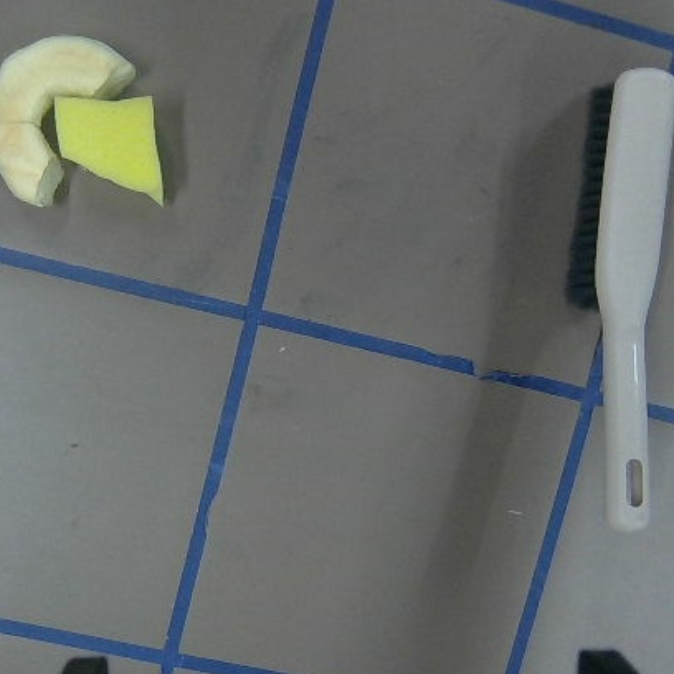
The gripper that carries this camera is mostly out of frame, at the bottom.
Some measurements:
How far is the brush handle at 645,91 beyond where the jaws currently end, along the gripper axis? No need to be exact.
32 centimeters ahead.
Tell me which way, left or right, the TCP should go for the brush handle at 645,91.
right
